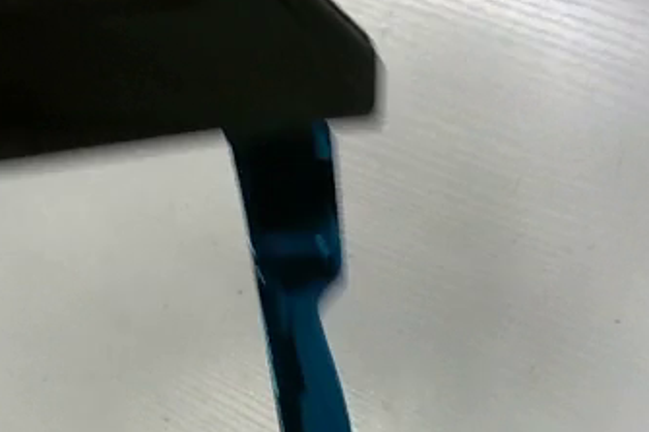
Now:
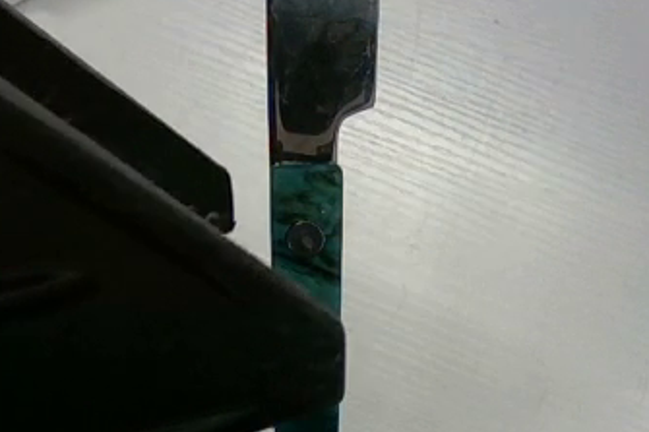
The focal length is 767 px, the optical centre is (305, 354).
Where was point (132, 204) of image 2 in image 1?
moved
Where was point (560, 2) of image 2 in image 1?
out of view
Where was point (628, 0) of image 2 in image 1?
out of view
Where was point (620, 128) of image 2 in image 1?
out of view
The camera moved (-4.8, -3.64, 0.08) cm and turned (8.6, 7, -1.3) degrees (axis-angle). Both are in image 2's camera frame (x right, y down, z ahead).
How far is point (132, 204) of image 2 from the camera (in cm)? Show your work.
Same point in image 1: it moved, so can't triangulate
Estimated depth: about 7.3 cm
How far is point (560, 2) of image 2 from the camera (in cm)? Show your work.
Same point in image 1: out of view, so can't triangulate
Estimated depth: about 29.7 cm
